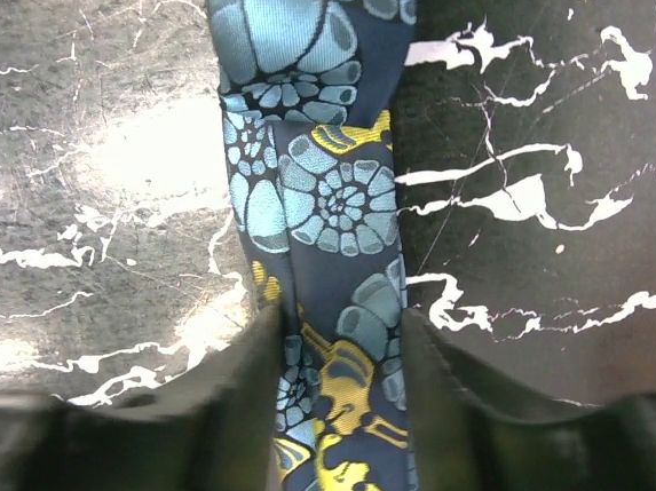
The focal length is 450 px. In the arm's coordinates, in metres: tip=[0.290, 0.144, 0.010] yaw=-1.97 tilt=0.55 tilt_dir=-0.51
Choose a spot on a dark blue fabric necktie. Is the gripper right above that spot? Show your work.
Dark blue fabric necktie: at (311, 50)
Going straight down, the gripper lands at: (340, 317)
Gap right in the picture: about -0.006 m
Gap up in the picture: about 0.077 m
Picture right, in the arm's axes = (cos(yaw), sin(yaw)) = (cos(-1.97), sin(-1.97)) = (-0.389, -0.921)
Picture up, in the arm's axes = (-sin(yaw), cos(yaw)) = (0.921, -0.389)
Move = gap right * picture right + gap up * picture up = -0.006 * (-0.389, -0.921) + 0.077 * (0.921, -0.389) = (0.073, -0.024) m
New position = tip + move = (0.290, 0.144) + (0.073, -0.024) = (0.363, 0.120) m
Distance to move = sqrt(0.073^2 + (-0.024)^2) = 0.077 m
Lined up (within 0.02 m)? 0.077 >= 0.02, so no
